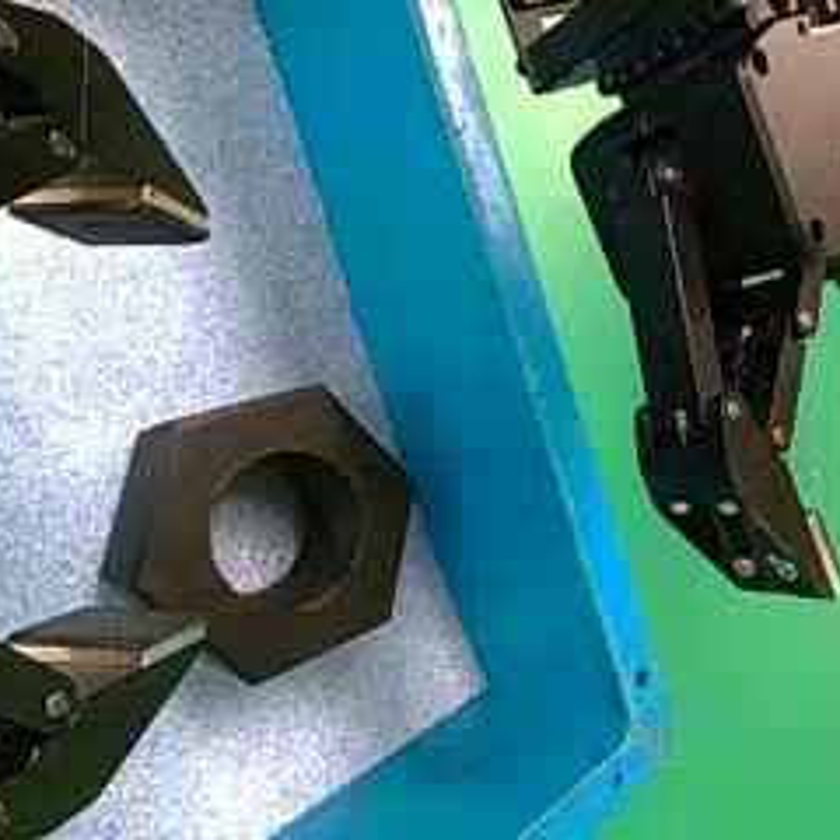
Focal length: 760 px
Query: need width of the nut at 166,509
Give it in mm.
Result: ~102 mm.
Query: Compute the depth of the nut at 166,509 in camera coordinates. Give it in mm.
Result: ~234 mm.
